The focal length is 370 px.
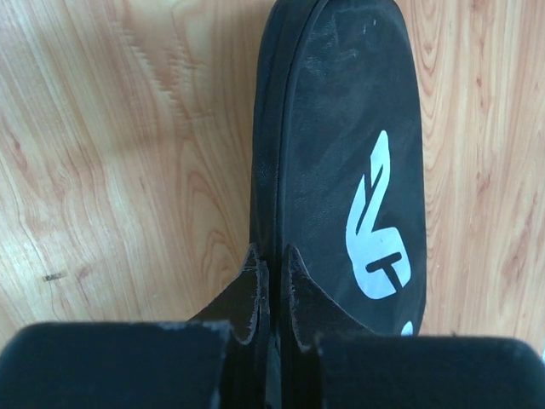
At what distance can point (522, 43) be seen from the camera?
34.0cm

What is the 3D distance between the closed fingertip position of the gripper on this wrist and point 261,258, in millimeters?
23

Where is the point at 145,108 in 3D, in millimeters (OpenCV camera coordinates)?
(-68, -51, 199)

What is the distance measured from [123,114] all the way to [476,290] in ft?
1.464

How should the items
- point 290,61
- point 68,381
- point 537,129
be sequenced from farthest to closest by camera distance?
point 537,129, point 290,61, point 68,381

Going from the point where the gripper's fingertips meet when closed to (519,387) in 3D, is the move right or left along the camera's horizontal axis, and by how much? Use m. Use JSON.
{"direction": "right", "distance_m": 0.019}

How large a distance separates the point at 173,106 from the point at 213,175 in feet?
0.156

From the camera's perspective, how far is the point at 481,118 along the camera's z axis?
34.5 cm

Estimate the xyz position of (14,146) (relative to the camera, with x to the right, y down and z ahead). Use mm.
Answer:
(-123, -28, 176)

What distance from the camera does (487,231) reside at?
41.7cm

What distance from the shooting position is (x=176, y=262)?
0.237 metres

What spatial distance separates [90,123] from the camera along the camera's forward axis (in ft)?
0.619

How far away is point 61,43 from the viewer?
0.172 meters

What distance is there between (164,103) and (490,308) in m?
0.491

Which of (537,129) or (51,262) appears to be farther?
(537,129)

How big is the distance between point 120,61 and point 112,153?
4.7 cm

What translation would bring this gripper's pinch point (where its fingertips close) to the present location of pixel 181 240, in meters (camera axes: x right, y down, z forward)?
(-0.059, 0.004, 0.085)

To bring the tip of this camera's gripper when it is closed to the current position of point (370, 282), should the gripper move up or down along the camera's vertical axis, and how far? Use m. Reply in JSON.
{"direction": "down", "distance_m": 0.029}

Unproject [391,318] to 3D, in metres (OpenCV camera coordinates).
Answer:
(0.081, 0.078, 0.249)

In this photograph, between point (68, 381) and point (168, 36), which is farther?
point (168, 36)

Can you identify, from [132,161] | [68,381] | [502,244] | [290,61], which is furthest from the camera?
[502,244]

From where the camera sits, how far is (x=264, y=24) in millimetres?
215

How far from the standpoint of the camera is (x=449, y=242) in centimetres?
38.5

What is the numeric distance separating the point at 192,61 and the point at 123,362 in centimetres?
19.8

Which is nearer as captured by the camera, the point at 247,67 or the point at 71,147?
the point at 71,147

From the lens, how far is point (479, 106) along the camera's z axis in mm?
338

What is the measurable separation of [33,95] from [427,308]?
403mm
